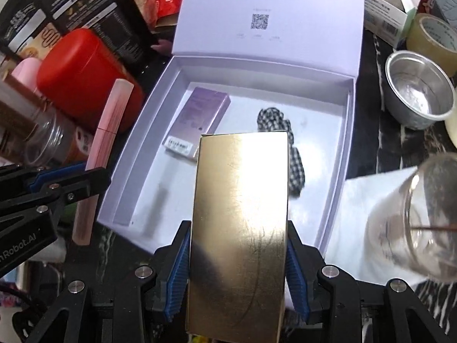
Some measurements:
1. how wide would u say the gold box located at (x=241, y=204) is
To grasp the gold box located at (x=241, y=204), the gripper must open about 40 millimetres.
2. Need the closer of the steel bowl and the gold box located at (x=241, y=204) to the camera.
Between the steel bowl and the gold box located at (x=241, y=204), the one closer to the camera is the gold box.
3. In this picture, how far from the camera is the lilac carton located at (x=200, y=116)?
Measured from the camera, the lilac carton located at (x=200, y=116) is 271 millimetres away.
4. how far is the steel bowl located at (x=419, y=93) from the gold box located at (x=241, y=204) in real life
The distance from the gold box located at (x=241, y=204) to the steel bowl located at (x=419, y=93) is 285 millimetres.
